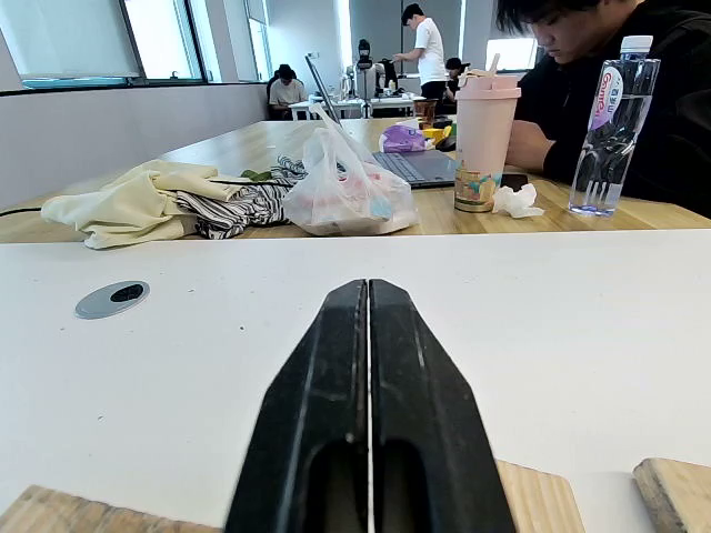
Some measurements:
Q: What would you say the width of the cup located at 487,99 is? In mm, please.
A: 71 millimeters
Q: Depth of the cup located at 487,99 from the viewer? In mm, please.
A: 455 millimeters
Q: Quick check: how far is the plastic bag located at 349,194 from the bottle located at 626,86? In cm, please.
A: 36.8 centimeters
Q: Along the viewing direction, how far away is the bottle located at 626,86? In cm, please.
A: 41.4 centimeters
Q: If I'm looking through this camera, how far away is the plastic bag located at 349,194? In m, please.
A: 0.453 meters
